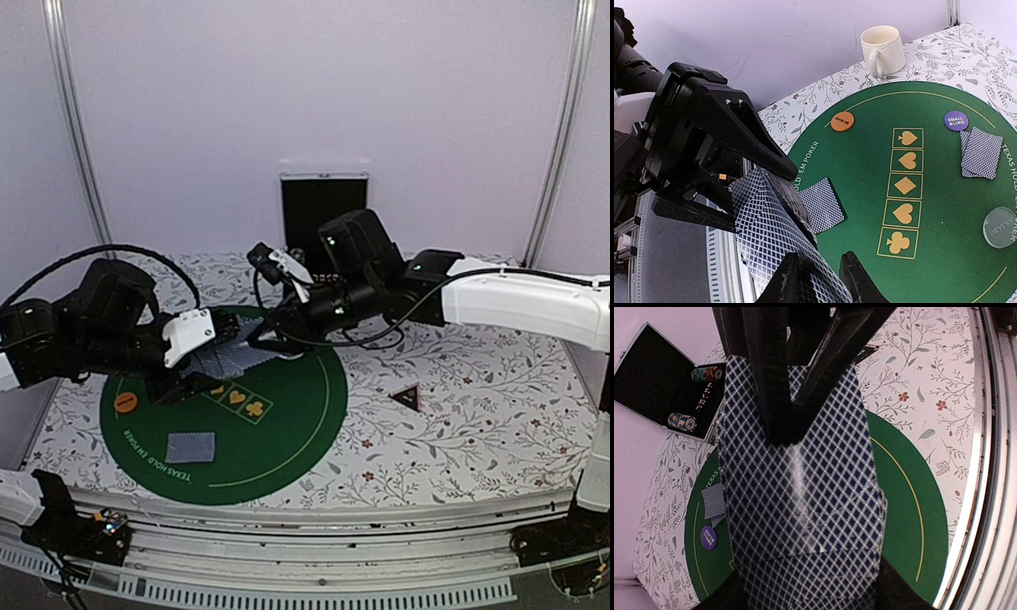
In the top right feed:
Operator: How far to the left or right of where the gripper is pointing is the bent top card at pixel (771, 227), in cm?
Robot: Looks like 2.7 cm to the left.
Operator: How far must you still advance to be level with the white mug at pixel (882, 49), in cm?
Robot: About 39.9 cm along the axis.
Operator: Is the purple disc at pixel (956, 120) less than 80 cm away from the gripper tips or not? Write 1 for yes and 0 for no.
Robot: 1
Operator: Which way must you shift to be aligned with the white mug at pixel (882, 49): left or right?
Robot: Hmm, right.
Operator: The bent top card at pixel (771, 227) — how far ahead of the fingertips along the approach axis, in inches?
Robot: Roughly 0.9 in ahead of the tips.
